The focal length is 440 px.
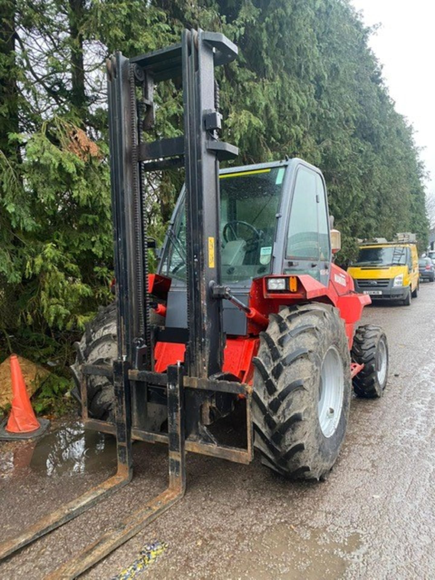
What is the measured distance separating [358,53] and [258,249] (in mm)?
15322

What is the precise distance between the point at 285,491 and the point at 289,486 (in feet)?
0.23

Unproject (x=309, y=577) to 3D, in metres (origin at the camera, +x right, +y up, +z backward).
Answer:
(0.51, -1.58, -2.45)

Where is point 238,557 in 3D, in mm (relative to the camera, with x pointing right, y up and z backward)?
(126, -1579, -2619)

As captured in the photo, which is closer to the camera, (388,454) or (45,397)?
(388,454)

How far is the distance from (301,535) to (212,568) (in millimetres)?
635

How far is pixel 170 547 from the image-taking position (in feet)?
8.87

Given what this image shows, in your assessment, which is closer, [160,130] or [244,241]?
[244,241]

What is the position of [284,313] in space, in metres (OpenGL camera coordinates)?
(0.52, -0.18, -3.44)

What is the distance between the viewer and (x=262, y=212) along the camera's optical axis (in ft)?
13.3

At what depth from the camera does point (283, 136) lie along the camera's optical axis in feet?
30.8

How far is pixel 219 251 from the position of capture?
10.8ft

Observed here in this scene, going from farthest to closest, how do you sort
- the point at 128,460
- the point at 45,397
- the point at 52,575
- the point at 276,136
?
1. the point at 276,136
2. the point at 45,397
3. the point at 128,460
4. the point at 52,575

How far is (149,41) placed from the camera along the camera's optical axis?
5773 millimetres

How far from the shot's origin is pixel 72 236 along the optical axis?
5699 mm

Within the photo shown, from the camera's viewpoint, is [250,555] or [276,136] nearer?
[250,555]

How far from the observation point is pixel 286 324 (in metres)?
3.28

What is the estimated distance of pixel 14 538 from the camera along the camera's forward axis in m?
2.68

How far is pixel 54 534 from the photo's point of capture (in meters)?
2.83

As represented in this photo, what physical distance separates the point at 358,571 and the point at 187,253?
2198 millimetres

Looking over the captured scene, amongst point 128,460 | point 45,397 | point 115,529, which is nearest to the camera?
point 115,529

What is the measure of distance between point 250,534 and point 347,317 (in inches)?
109

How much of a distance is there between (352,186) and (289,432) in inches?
432
